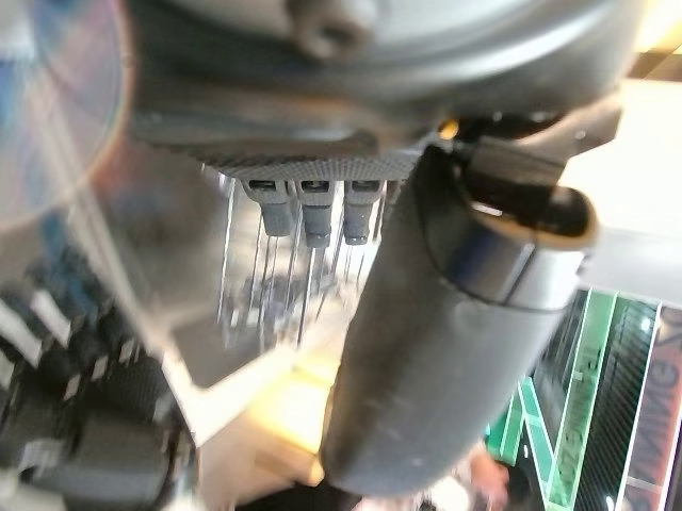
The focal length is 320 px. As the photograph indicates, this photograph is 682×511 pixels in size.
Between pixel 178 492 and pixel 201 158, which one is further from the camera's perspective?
pixel 178 492

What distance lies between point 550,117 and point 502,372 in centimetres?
4.5

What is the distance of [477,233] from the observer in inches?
1.90

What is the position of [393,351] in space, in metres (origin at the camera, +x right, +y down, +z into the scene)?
(0.008, 0.017, 0.067)

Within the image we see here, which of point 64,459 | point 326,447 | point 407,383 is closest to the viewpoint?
point 407,383

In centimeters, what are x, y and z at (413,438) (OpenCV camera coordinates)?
(1.4, 4.1, 7.9)

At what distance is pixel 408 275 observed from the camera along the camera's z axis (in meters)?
0.059

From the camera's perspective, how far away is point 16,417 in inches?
7.36

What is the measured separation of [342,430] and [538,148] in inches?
3.23

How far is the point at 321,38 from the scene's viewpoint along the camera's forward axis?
1.77 inches

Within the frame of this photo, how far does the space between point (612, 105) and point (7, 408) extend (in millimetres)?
304

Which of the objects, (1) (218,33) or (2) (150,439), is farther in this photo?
(2) (150,439)

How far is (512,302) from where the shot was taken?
52 mm

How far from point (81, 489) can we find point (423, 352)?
246 millimetres

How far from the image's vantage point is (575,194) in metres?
0.055

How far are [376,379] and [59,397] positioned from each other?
24.4 cm

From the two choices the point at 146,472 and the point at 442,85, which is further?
the point at 146,472

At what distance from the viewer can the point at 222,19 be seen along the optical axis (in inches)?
1.68

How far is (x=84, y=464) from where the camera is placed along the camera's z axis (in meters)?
0.187

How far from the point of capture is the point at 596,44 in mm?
43

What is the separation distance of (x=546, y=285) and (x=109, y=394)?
27.5 centimetres

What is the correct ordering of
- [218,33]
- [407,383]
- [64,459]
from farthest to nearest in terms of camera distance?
1. [64,459]
2. [407,383]
3. [218,33]

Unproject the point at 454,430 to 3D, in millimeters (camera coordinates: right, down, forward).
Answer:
(23, 38, 75)
